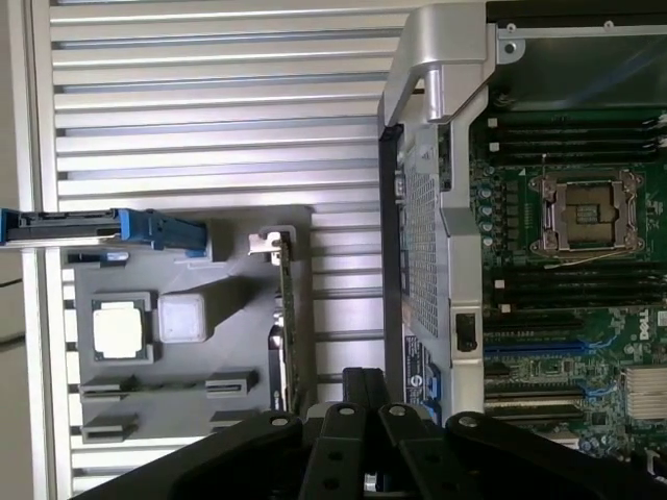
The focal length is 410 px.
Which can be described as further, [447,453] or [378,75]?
[378,75]

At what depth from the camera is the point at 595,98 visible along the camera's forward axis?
1.090 ft

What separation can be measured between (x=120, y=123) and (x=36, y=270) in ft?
0.516

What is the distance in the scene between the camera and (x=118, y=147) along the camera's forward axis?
379 millimetres

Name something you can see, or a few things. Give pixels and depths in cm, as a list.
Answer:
- thin green strip (288, 324): 30.9 cm
- square processor (118, 331): 35.9 cm

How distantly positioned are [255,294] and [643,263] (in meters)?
0.343

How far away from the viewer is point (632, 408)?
1.170ft

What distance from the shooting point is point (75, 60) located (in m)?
0.378

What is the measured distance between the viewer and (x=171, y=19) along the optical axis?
14.82 inches

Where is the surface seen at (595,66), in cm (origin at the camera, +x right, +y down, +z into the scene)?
(16.7, -12.0, 26.0)

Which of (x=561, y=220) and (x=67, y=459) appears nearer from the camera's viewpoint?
(x=561, y=220)

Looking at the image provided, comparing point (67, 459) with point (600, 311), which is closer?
point (600, 311)

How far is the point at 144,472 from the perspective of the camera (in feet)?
0.277

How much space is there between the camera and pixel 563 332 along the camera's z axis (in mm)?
359

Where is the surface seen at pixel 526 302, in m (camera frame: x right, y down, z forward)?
(0.166, 0.042, 0.354)

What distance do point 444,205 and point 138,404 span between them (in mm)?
328

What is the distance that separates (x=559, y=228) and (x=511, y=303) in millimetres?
78

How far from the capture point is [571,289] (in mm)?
356
